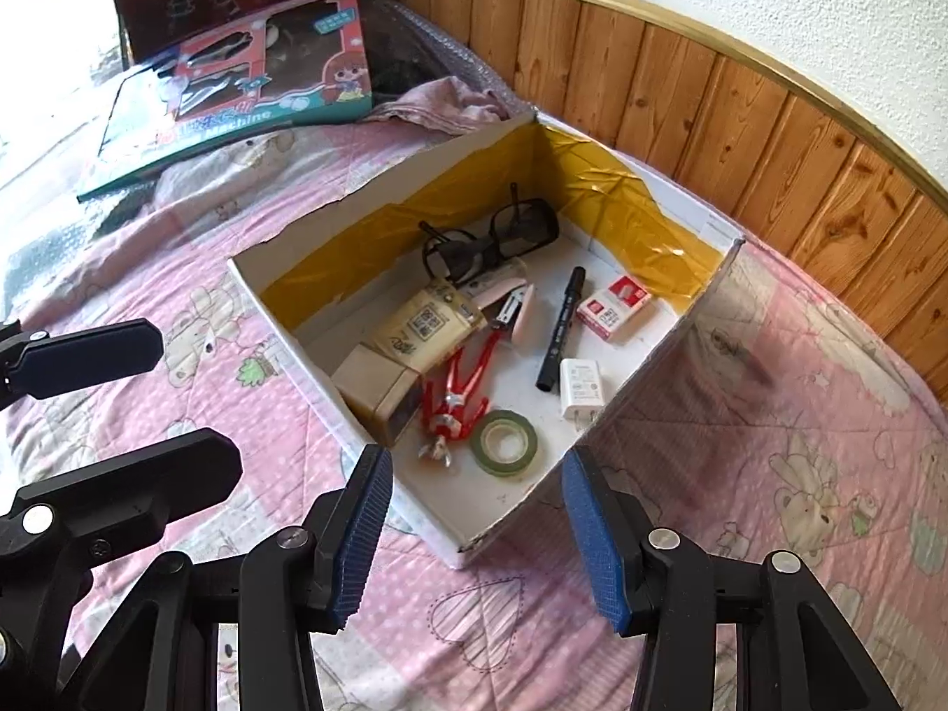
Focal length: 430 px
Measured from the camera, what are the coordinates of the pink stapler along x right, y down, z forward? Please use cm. (3.4, -3.0, 35.5)
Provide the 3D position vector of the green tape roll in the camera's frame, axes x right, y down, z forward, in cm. (2.3, 7.1, 30.6)
